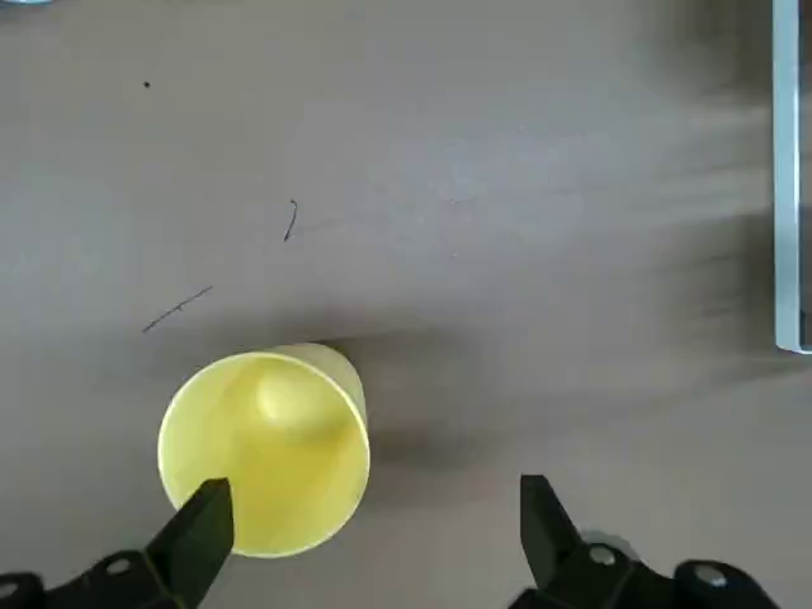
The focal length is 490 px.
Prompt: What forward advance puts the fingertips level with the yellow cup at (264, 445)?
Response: 81 millimeters.

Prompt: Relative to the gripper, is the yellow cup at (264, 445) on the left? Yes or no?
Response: Yes.

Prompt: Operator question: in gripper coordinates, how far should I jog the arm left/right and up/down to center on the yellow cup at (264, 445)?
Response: Left: 62 millimeters, down: 23 millimeters.

